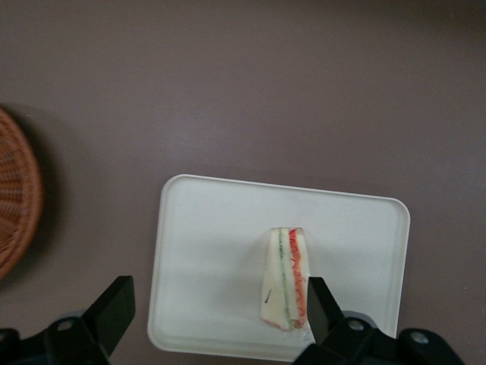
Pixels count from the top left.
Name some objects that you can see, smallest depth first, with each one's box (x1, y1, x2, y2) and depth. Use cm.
1. brown wicker basket: [0, 108, 43, 279]; 41.6 cm
2. white rectangular tray: [148, 175, 409, 361]; 44.4 cm

